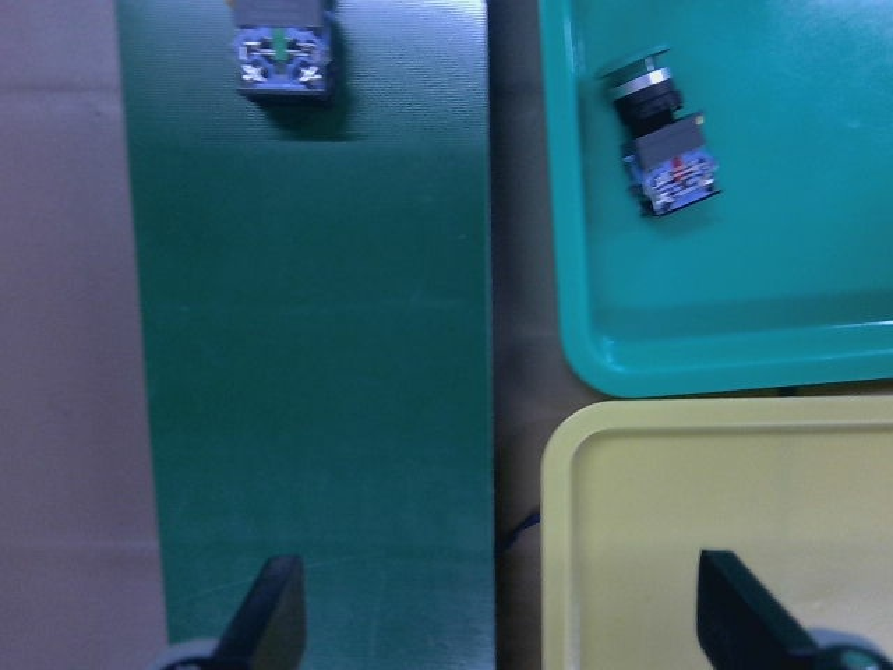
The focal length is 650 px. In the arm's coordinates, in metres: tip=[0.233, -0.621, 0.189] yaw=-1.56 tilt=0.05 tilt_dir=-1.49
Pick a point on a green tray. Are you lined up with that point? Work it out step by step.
Green tray: pixel (758, 286)
Spot straight below the gripper: (464, 444)
Offset right in the image: about 0.163 m
Offset up in the image: about 0.065 m
Image right, in the arm's axes = (cos(yaw), sin(yaw)) = (cos(-1.56), sin(-1.56)) = (0.011, -1.000)
Image up, in the arm's axes = (-sin(yaw), cos(yaw)) = (1.000, 0.011)
Move = offset right * image right + offset up * image up = 0.163 * (0.011, -1.000) + 0.065 * (1.000, 0.011) = (0.067, -0.162) m
Target = tip + move = (0.233, -0.621) + (0.067, -0.162) = (0.300, -0.783) m
Distance to move = sqrt(0.067^2 + (-0.162)^2) = 0.175 m
Lined up (within 0.02 m)? 0.175 >= 0.02, so no
